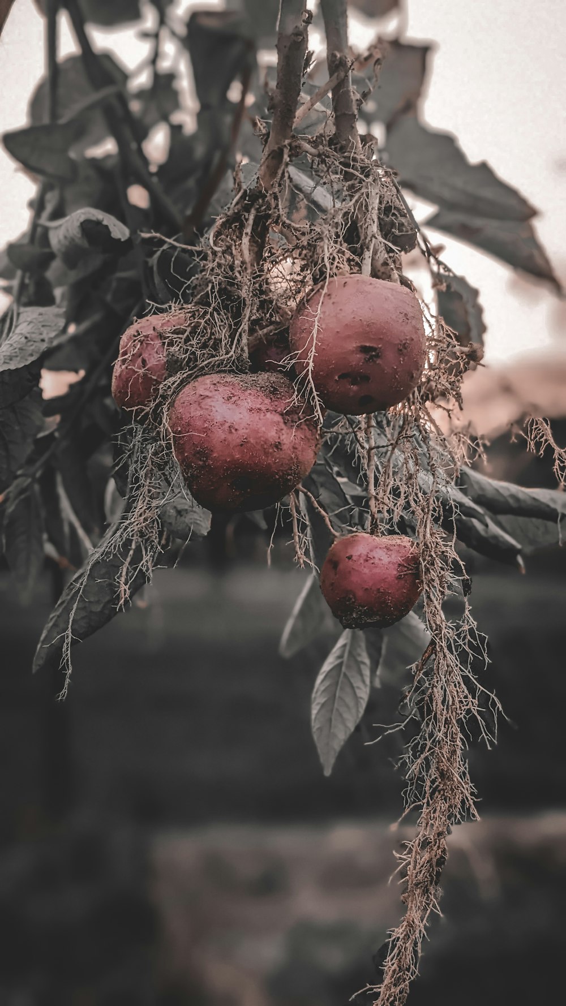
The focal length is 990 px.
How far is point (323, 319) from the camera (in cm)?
32.7
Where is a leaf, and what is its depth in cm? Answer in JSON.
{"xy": [91, 597], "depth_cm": 39.9}
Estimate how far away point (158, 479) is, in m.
0.392
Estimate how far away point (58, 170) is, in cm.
52.8
